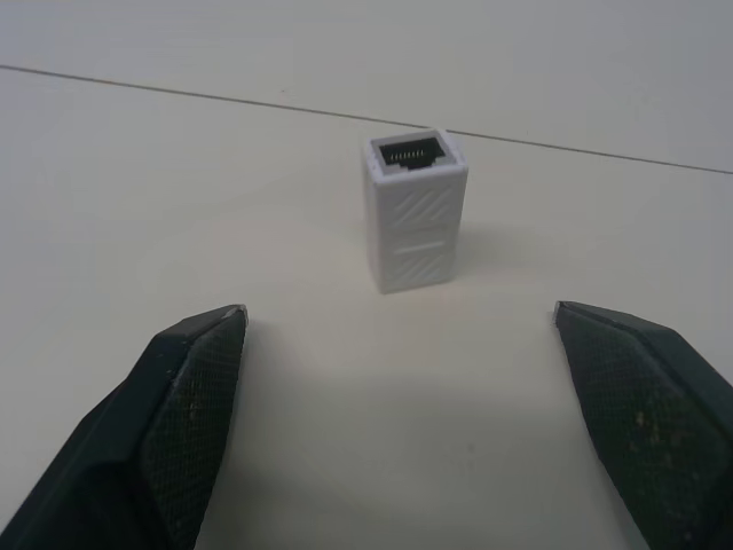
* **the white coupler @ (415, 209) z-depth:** 95 mm
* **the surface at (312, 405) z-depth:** 96 mm
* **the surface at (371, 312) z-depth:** 111 mm
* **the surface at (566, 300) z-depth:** 102 mm
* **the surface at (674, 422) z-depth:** 61 mm
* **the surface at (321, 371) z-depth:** 101 mm
